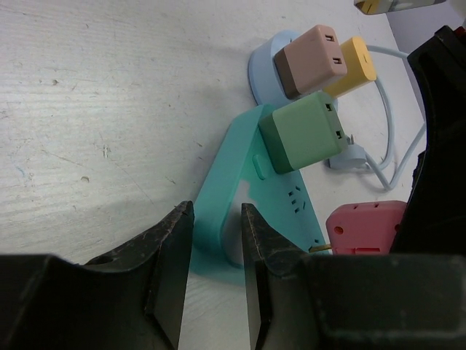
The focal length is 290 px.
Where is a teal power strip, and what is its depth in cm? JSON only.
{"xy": [242, 176], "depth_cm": 16.4}
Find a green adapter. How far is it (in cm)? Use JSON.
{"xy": [303, 134], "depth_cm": 17.7}
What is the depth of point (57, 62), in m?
0.157
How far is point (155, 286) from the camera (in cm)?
7.0
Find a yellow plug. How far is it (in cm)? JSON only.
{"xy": [361, 69], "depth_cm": 24.9}
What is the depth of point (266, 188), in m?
0.180
